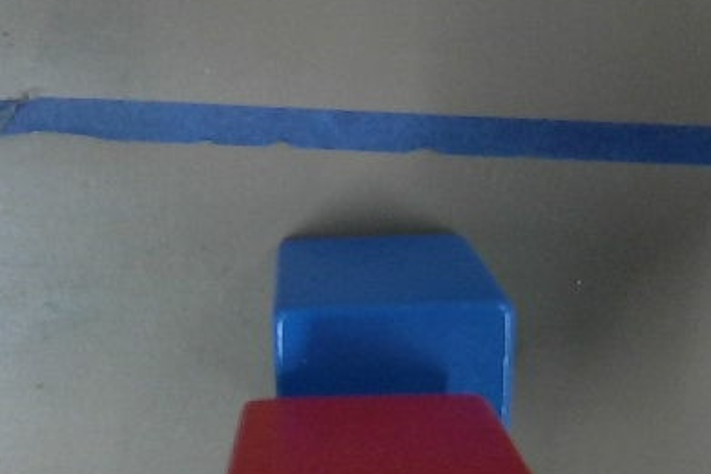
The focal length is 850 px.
The width across the blue block at (401, 314) works out to 0.048 metres.
